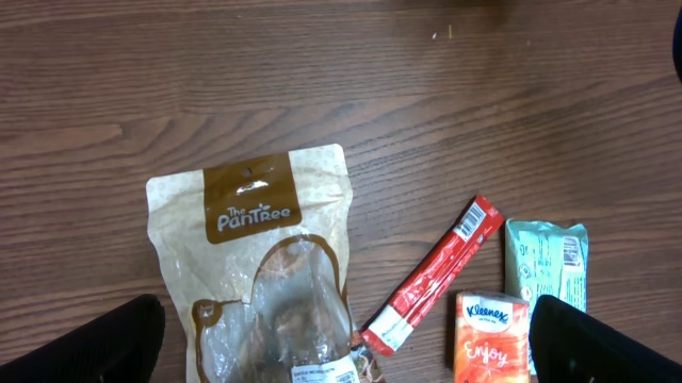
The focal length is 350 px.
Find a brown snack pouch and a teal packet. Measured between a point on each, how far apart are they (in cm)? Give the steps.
Brown snack pouch: at (247, 227), depth ≈ 25.3 cm
Teal packet: at (546, 254), depth ≈ 29.6 cm
Gap in the image plane ≈ 24.6 cm
Depth gap = 29.6 − 25.3 = 4.3 cm
Distance = √(gap in the image plane² + depth gap²) = √(24.6² + 4.3²) = 25.0 cm
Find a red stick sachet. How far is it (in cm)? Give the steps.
Position in the image: (412, 299)
Opposite edges: (374, 347), (492, 205)
Apparent size = √((492 − 374)² + (347 − 205)²) = 185 px
Real size ≈ 15.7 cm
Depth = focal length × real size / apparent size = 350 × 15.7 / 185 = 29.7 cm
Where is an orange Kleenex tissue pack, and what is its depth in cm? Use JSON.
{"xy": [491, 331], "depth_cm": 26.7}
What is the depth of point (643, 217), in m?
0.337
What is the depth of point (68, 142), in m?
0.265
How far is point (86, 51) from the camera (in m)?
0.272
